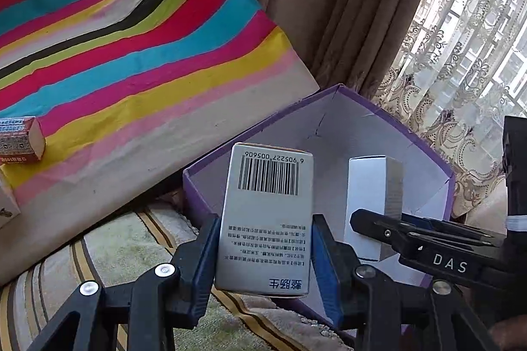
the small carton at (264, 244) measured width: 3.7 centimetres.
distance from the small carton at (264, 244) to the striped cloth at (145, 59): 34.5 centimetres.
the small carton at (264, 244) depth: 10.1 centimetres.
